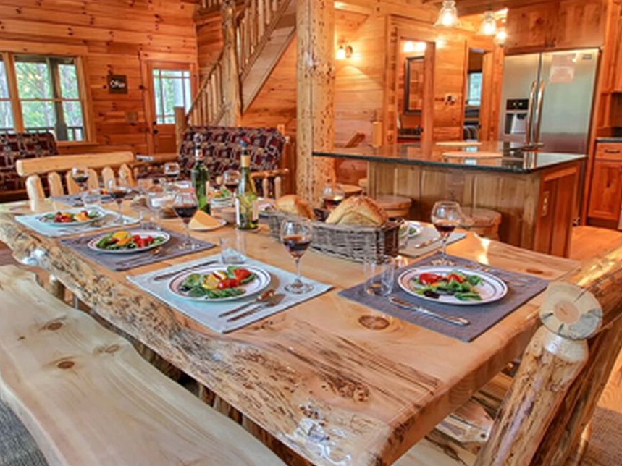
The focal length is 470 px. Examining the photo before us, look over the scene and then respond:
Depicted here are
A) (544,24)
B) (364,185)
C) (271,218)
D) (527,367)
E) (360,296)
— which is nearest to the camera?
(527,367)

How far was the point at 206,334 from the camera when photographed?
981mm

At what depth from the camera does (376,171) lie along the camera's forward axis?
10.8 feet

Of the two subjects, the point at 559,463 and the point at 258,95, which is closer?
the point at 559,463

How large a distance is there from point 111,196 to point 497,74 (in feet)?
20.6

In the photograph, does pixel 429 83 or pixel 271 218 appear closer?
pixel 271 218

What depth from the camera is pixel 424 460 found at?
1082 mm

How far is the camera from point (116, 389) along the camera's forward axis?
1.26m

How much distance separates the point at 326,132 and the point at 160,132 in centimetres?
416

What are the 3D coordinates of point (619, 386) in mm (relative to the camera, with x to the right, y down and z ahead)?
(1369, 678, 2172)

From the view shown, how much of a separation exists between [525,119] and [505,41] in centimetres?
90

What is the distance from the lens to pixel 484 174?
2780 mm

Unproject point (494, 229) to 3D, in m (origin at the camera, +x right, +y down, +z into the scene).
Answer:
(0.98, -0.03, 2.57)

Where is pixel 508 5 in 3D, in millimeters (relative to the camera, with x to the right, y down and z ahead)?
(2144, -2481, 5043)

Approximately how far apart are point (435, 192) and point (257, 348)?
2.30 metres

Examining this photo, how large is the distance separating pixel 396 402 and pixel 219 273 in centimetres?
60

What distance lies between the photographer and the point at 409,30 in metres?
5.37

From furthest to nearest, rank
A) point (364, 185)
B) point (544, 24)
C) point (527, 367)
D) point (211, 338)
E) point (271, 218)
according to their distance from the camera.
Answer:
point (544, 24) > point (364, 185) > point (271, 218) > point (211, 338) > point (527, 367)

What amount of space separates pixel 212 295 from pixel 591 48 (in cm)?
491

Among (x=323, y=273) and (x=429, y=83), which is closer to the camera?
(x=323, y=273)

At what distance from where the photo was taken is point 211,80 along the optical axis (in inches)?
222

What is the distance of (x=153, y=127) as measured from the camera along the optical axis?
23.9 ft

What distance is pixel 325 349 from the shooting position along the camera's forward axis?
3.04 feet
